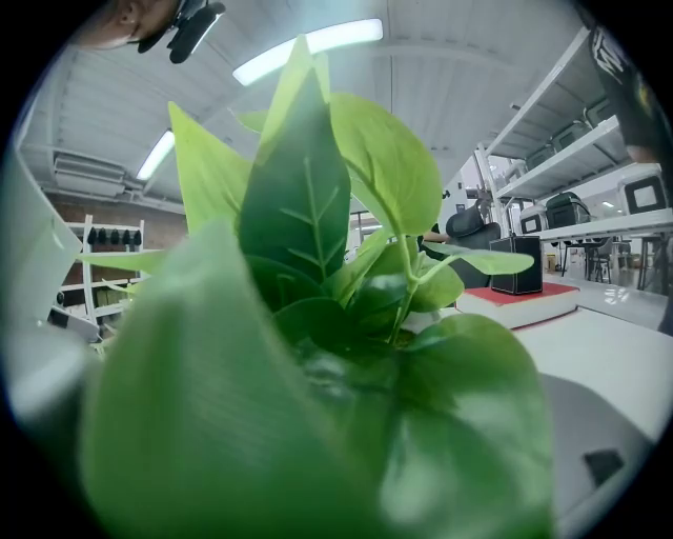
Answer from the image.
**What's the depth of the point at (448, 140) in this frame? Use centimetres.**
About 209.1 cm

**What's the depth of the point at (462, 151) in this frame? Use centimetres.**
About 218.3 cm

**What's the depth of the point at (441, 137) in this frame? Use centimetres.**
About 205.2 cm

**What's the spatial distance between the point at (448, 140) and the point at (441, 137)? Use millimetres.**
About 195 mm

